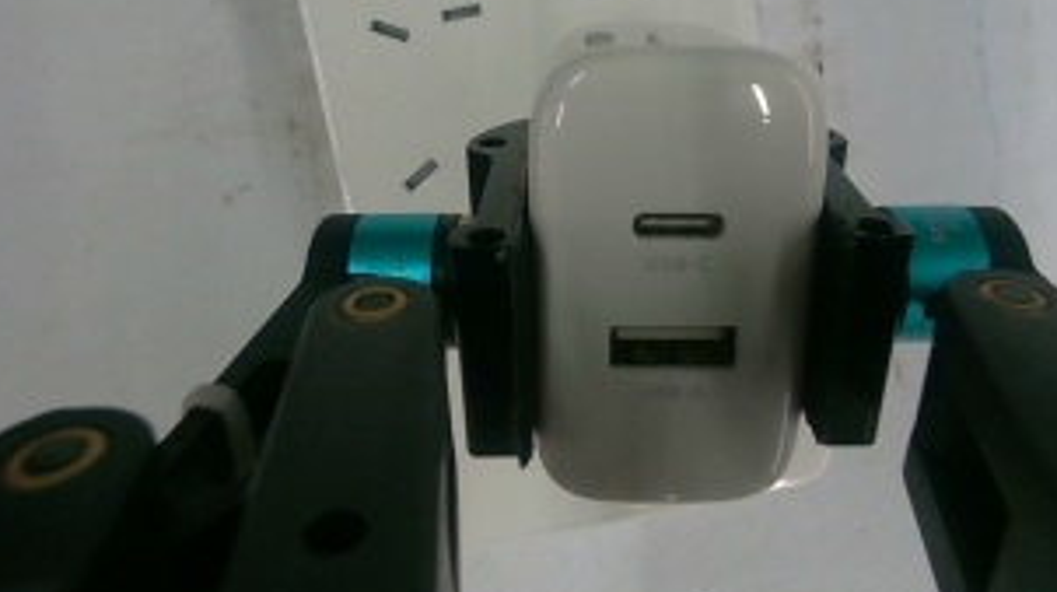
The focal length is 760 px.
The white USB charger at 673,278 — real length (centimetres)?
Estimated 5.8 cm.
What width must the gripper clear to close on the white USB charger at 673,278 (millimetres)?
Something like 33 mm.
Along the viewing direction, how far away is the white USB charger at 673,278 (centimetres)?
I'd say 9.2 cm.
